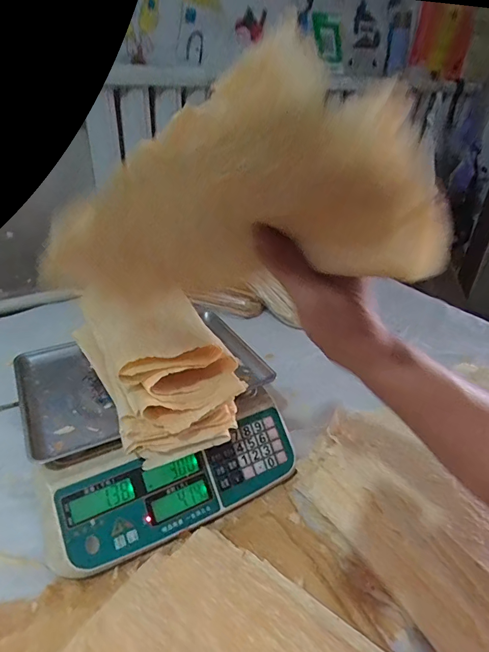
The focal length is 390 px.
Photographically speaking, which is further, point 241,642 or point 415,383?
point 241,642

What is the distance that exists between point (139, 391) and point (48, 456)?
0.477 feet

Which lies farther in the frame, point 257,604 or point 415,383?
point 257,604

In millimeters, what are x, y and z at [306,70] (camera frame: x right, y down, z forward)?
(21, -88, 135)

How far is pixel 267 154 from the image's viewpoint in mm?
171

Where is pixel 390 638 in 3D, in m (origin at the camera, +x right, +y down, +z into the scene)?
(0.150, 0.321, 0.404)

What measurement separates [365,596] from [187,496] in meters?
0.229

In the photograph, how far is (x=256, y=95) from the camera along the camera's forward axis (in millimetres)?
150

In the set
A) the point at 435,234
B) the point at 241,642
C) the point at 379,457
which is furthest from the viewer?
the point at 379,457

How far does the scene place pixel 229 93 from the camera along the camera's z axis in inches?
6.11

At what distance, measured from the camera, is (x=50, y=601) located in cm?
41.8

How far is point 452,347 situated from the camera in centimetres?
88.0

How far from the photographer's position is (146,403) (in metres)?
0.422

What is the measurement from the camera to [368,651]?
36.2 centimetres

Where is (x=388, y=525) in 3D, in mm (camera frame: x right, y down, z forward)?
(153, 212, 418)

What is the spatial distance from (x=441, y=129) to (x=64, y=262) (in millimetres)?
1550

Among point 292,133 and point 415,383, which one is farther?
point 415,383

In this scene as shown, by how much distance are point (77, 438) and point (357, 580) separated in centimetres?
36.5

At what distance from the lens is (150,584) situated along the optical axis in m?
0.400

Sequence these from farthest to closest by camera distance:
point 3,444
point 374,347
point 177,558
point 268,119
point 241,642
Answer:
point 3,444 → point 177,558 → point 241,642 → point 374,347 → point 268,119

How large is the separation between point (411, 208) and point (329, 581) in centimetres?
41.5

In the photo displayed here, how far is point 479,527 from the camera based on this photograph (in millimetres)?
398

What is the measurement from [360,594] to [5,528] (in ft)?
1.393
